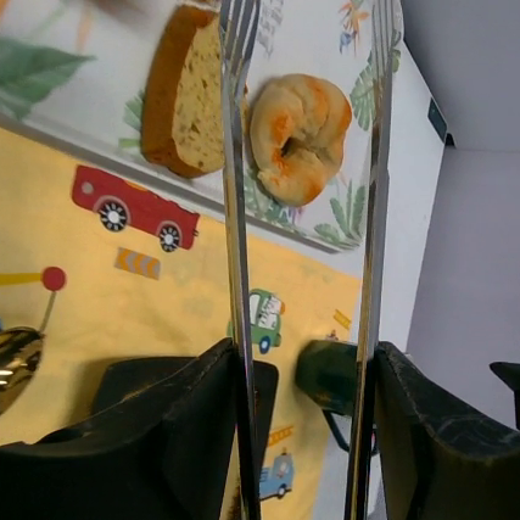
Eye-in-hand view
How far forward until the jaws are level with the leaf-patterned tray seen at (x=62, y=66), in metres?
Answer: 0.171 metres ahead.
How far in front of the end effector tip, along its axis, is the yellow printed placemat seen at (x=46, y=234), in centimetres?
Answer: 10.9 centimetres or so.
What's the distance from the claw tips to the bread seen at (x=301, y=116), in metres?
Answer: Looks like 0.282 metres.
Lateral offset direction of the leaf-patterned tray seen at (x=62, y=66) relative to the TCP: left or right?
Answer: Hmm, left.
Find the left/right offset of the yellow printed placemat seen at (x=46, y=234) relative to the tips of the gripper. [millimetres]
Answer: Close to 147 millimetres left.
